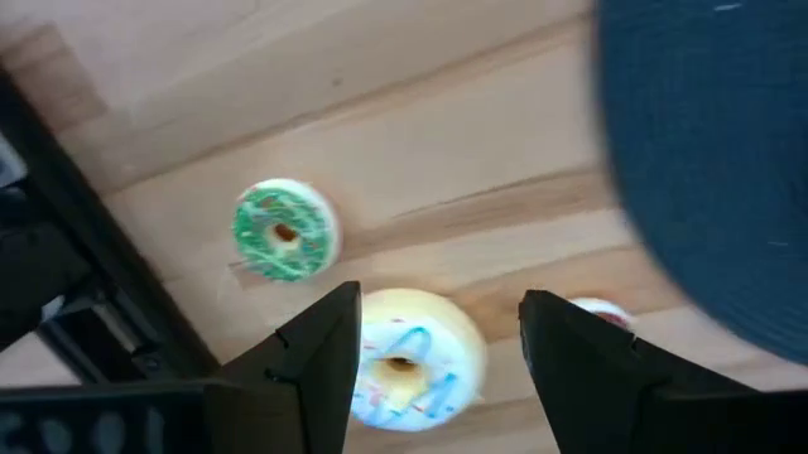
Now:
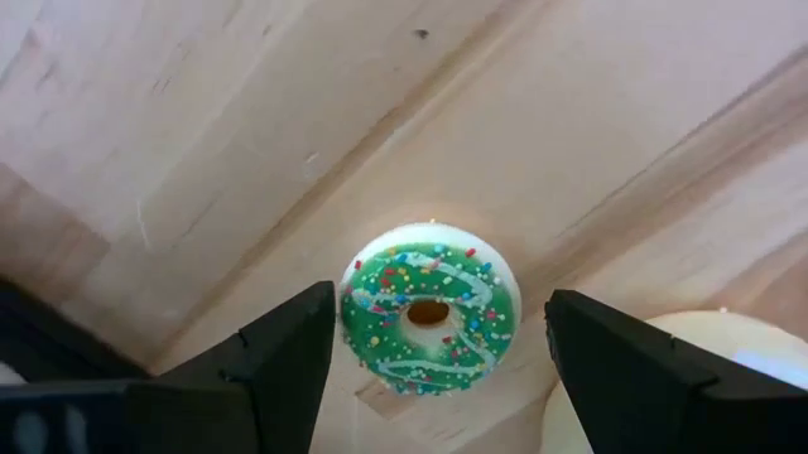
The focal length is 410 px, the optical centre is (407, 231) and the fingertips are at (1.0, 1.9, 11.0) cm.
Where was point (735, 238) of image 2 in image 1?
[472, 264]
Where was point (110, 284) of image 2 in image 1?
[98, 134]
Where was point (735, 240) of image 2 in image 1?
[472, 264]
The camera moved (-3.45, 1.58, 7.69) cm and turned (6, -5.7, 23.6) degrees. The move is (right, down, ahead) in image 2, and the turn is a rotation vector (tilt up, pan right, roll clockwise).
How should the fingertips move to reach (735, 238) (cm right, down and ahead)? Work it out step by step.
Same point in image 1: (472, 264)
Lens distortion: small
Corrected for the turn = (472, 264) rotated by (-6, 5.7, -23.6) degrees = (531, 269)
Shift in x = 531 − 735 = -204 px
Pixels from centre = 531 − 407 = 124 px
Depth = (focal length × move right − pixels from centre × move ahead) / shift = (410 × (-3.45) − 124 × 7.69) / (-204) = (-1414.5 − 953.56) / (-204) = -2368.06 / (-204) = 11.6 cm
Right of the camera = (x − centre x) × depth / focal length = (735 − 407) × 11.6 / 410 = 9.3 cm
Down from the camera = (y − centre y) × depth / focal length = (238 − 231) × 11.6 / 410 = 0.2 cm
Offset = (right, down, depth) − fingertips = (9.3, 0.2, 11.6) − (1.0, 1.9, 11.0) = (8.3, -1.7, 0.6) cm
Between the fingers? no
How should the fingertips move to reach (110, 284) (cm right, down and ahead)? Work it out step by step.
Same point in image 1: (98, 134)
Lens distortion: small
Corrected for the turn = (98, 134) rotated by (-6, 5.7, -23.6) degrees = (154, 296)
Shift in x = 154 − 110 = 44 px
Pixels from centre = 154 − 407 = -253 px
Depth = (focal length × move right − pixels from centre × move ahead) / shift = (410 × (-3.45) − (-253) × 7.69) / 44 = (-1414.5 − (-1945.57)) / 44 = 531.07 / 44 = 12.1 cm
Right of the camera = (x − centre x) × depth / focal length = (110 − 407) × 12.1 / 410 = -8.8 cm
Down from the camera = (y − centre y) × depth / focal length = (284 − 231) × 12.1 / 410 = 1.6 cm
Offset = (right, down, depth) − fingertips = (-8.8, 1.6, 12.1) − (1.0, 1.9, 11.0) = (-9.8, -0.3, 1.1) cm
Between the fingers? no
